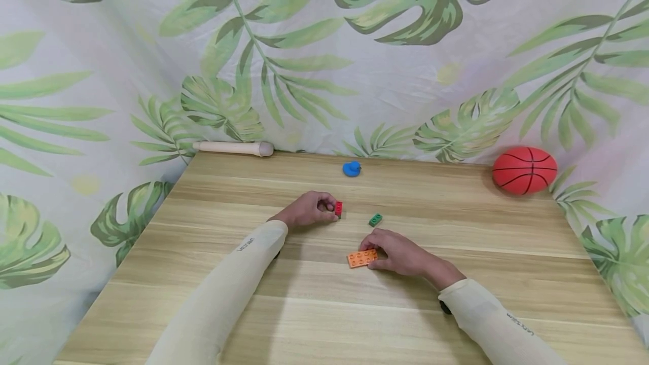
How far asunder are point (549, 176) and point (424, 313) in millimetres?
459

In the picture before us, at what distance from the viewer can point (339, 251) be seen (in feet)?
1.754

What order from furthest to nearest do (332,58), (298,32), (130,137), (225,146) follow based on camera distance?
(225,146) > (130,137) > (332,58) > (298,32)

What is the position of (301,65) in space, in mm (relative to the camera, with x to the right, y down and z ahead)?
(-71, -268, 505)

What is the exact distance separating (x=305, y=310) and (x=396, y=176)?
43.2 centimetres

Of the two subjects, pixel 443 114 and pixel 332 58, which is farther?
pixel 443 114

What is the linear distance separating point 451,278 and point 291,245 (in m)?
0.324

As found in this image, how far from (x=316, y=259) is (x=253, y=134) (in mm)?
418

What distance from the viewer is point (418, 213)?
2.003 feet

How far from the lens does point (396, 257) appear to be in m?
0.453

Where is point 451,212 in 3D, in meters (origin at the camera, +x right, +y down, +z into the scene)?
(0.290, 0.082, 0.617)

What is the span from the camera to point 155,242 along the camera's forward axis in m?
0.547

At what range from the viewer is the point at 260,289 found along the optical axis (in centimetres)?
48.1

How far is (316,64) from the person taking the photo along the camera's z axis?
0.508 metres

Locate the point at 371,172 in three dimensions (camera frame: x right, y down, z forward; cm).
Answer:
(10.1, -3.2, 69.9)

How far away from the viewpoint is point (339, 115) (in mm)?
617

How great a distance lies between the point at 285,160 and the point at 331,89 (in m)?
0.273

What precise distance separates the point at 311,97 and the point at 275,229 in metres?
0.351

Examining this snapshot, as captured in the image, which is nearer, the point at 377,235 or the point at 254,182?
the point at 377,235

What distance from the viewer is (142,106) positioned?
574mm

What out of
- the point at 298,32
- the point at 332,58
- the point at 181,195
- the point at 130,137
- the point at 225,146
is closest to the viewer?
the point at 298,32

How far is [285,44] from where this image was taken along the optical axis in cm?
45.2

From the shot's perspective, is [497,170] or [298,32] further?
[497,170]
